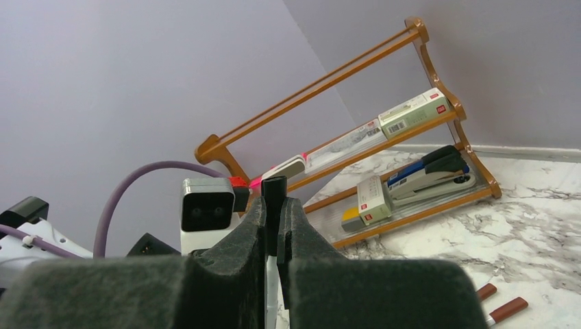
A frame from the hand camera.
### how far is the spot at (501, 82) from the spot at (331, 250) in real life
I need it in millimetres. Number only.
573

### From the camera, how far is the spot at (562, 258), in millimetres? Number only.
362

### Out of the spot at (331, 250) and the spot at (96, 147), which one is the farther away?
spot at (96, 147)

### distance camera the spot at (146, 200)
I need it in millimetres. Number only.
713

### How far is the spot at (149, 221) beyond the spot at (518, 221) as seen from the camera, in millimetres? Number only.
288

### How far away from the viewer does the spot at (501, 82) sit, in millimetres? Number only.
504

### How far is the spot at (146, 200) located from the spot at (96, 147), in millimetres? Number only.
162

### Can you measure the spot at (562, 258) to the spot at (149, 221), in millimetres? Number only.
771

